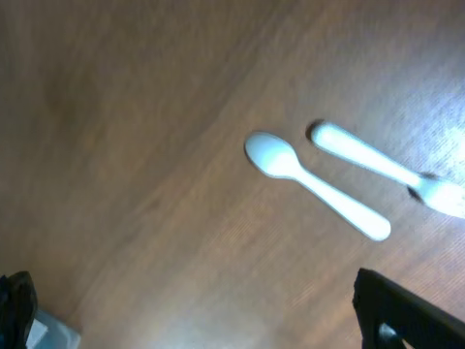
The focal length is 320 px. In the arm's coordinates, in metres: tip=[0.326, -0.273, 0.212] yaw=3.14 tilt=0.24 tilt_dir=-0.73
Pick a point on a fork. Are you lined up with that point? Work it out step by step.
Fork: pixel (436, 192)
Going straight down, the gripper lands at: (228, 149)
Offset right in the image ≈ 0.181 m
Offset up in the image ≈ -0.029 m
Image right, in the arm's axes = (cos(yaw), sin(yaw)) = (cos(3.14), sin(3.14)) = (-1.000, 0.002)
Image up, in the arm's axes = (-sin(yaw), cos(yaw)) = (-0.002, -1.000)
Move = offset right × image right + offset up × image up = 0.181 × (-1.000, 0.002) + (-0.029) × (-0.002, -1.000) = (-0.181, 0.029) m
New position = tip + move = (0.326, -0.273) + (-0.181, 0.029) = (0.145, -0.244) m
Distance to move = √((-0.181)² + 0.029²) = 0.183 m
Lined up (within 0.02 m)? 0.183 ≥ 0.02, so no
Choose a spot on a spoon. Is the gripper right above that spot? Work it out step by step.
Spoon: pixel (270, 151)
Going straight down, the gripper lands at: (228, 149)
Offset right in the image ≈ 0.038 m
Offset up in the image ≈ 0.002 m
Image right, in the arm's axes = (cos(yaw), sin(yaw)) = (cos(3.14), sin(3.14)) = (-1.000, 0.002)
Image up, in the arm's axes = (-sin(yaw), cos(yaw)) = (-0.002, -1.000)
Move = offset right × image right + offset up × image up = 0.038 × (-1.000, 0.002) + 0.002 × (-0.002, -1.000) = (-0.038, -0.002) m
New position = tip + move = (0.326, -0.273) + (-0.038, -0.002) = (0.288, -0.275) m
Distance to move = √((-0.038)² + (-0.002)²) = 0.038 m
Lined up (within 0.02 m)? 0.038 ≥ 0.02, so no
